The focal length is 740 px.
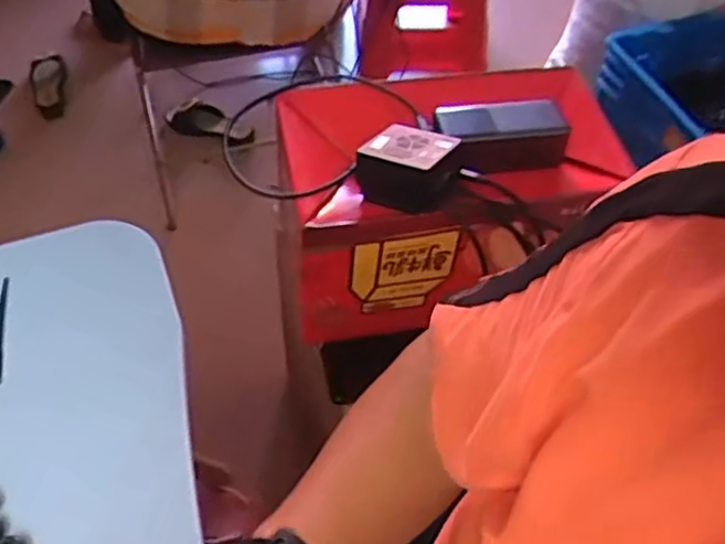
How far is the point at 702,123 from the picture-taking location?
137.7 centimetres

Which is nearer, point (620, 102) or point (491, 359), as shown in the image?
point (491, 359)

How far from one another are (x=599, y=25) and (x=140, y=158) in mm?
1104

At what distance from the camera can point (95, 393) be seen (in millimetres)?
559

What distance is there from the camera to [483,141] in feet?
2.25

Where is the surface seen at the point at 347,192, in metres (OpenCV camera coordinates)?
(-0.016, -0.084, 0.776)

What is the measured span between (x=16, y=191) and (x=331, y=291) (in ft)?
4.38

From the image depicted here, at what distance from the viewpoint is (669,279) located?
0.24 m

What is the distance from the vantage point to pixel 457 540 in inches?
16.99

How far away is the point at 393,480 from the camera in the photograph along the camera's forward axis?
16.96 inches

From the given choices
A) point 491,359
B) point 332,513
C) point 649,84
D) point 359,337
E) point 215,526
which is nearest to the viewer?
point 491,359

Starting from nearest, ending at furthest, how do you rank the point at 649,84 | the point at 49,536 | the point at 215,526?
the point at 49,536, the point at 215,526, the point at 649,84

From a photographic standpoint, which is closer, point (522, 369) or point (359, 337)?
point (522, 369)

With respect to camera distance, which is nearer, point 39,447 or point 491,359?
point 491,359

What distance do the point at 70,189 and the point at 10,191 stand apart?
0.14 metres

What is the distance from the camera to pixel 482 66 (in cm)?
183.2

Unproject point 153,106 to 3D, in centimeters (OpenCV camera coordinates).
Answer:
(-50.4, -40.0, 178.4)

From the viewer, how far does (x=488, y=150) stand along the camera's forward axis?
69.9 cm

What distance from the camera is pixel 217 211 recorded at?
143.2 cm

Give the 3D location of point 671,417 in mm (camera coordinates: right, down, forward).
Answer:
(100, 47, 239)

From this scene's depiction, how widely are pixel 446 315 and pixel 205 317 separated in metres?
1.06

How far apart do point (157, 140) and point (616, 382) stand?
1569mm

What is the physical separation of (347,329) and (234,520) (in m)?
0.51
